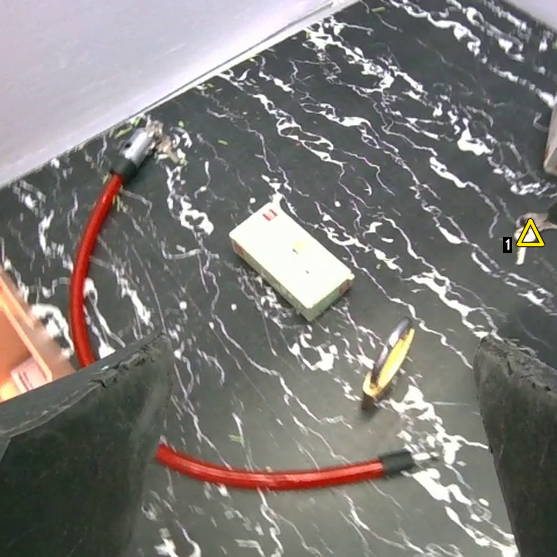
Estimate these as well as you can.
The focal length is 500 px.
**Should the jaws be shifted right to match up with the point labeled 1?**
Yes.

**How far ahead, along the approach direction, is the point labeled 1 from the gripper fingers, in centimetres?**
28.5

